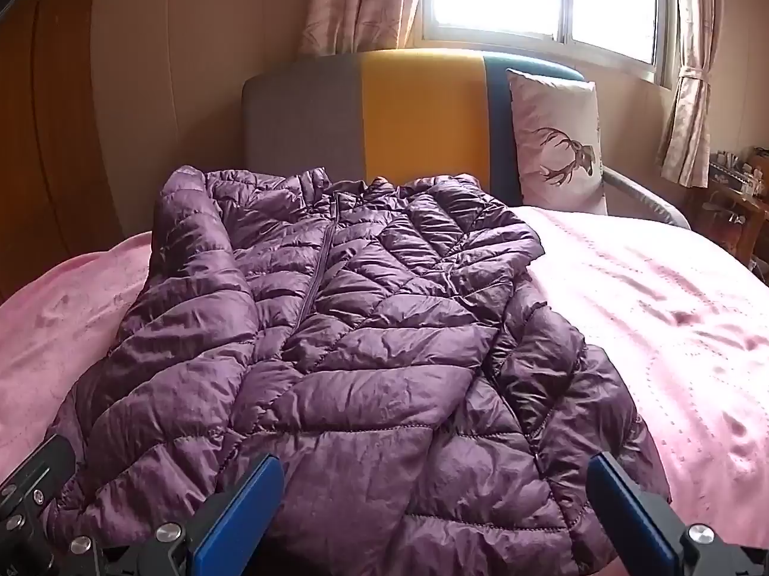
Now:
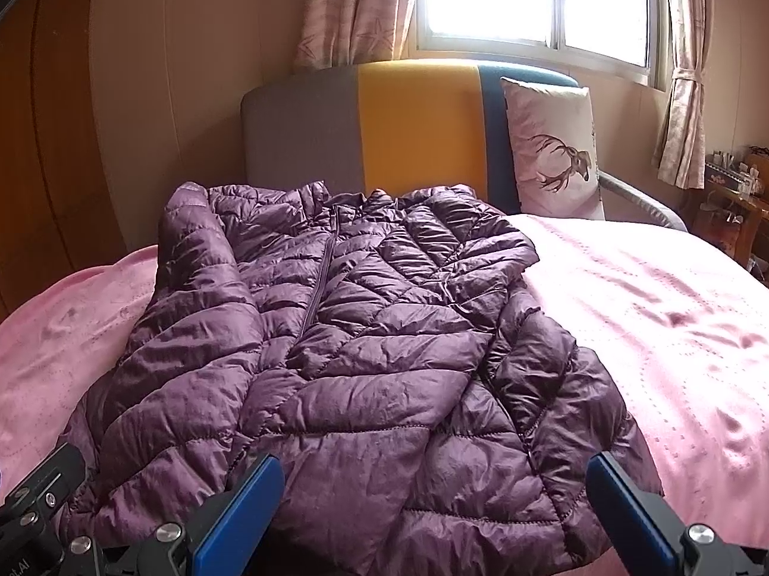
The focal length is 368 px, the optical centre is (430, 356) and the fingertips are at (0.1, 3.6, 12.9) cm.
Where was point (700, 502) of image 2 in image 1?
[705, 508]
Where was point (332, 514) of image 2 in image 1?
[329, 521]
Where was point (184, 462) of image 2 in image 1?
[172, 461]
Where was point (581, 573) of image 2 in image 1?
out of view
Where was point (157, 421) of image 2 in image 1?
[145, 416]
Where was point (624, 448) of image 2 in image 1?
[634, 452]
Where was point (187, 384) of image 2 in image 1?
[177, 377]
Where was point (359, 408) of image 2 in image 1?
[358, 406]
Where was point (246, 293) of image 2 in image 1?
[241, 281]
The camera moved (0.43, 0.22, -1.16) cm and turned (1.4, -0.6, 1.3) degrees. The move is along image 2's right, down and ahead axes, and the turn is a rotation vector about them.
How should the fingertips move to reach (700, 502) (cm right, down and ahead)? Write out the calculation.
Same point in image 1: (705, 508)
Lens distortion: too large to triangulate
Estimated depth ≈ 19.0 cm
Right of the camera ≈ 18.8 cm
Down from the camera ≈ 10.2 cm
Offset = (right, down, depth) − fingertips = (18.8, 10.2, 19.0) − (0.1, 3.6, 12.9) = (18.7, 6.6, 6.1) cm
Between the fingers? no
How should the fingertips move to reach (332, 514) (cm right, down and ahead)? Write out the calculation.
Same point in image 1: (329, 521)
Lens distortion: large, but it has little effect on this depth
With the camera's turn undone = (329, 521) rotated by (-1.4, 0.6, -1.3) degrees = (336, 534)
Disparity in y = 534 − 514 = 20 px
Pixels from centre = 534 − 356 = 178 px
Depth = (focal length × move down − pixels from centre × move ahead) ÷ disparity = (368 × 0.22 − 178 × (-1.16)) ÷ 20 = (80.96 − (-206.48)) ÷ 20 = 287.44 ÷ 20 = 14.4 cm
Right of the camera ≈ -4.2 cm
Down from the camera ≈ 6.7 cm
Offset = (right, down, depth) − fingertips = (-4.2, 6.7, 14.4) − (0.1, 3.6, 12.9) = (-4.3, 3.1, 1.5) cm
Between the fingers? no
